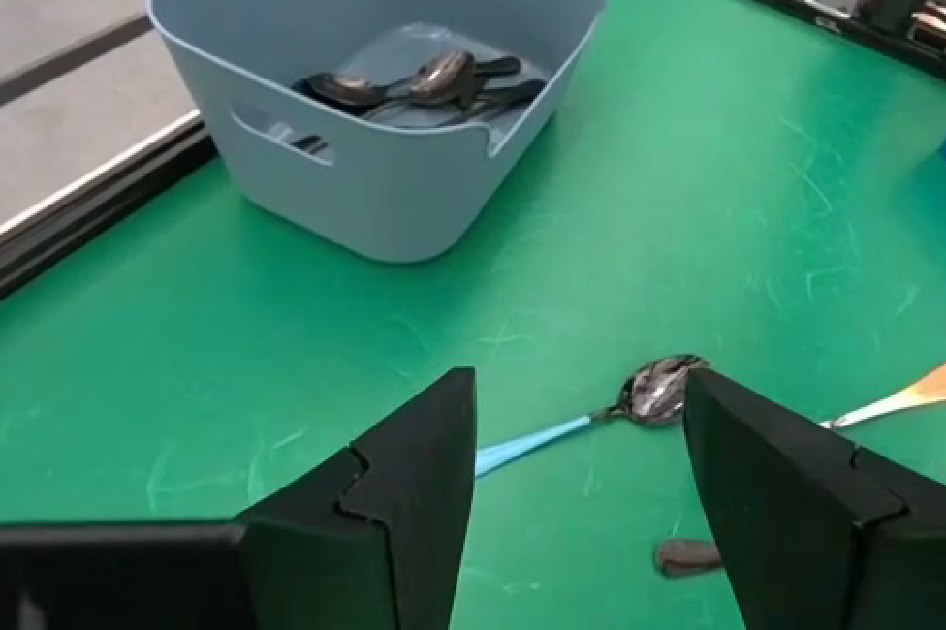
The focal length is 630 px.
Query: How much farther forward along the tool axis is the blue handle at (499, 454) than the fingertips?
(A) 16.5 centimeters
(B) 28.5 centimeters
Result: A
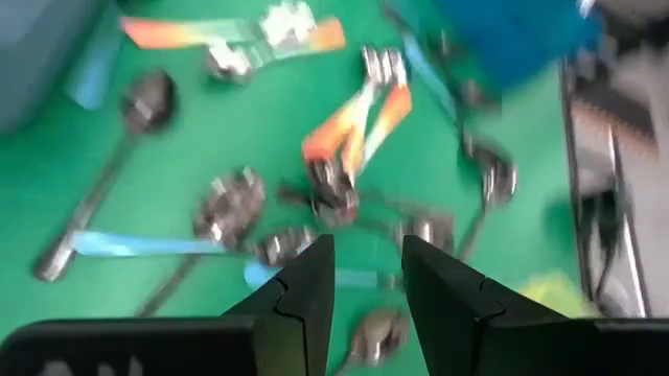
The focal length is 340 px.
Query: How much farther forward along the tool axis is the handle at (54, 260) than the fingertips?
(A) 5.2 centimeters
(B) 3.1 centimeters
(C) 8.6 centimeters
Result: C
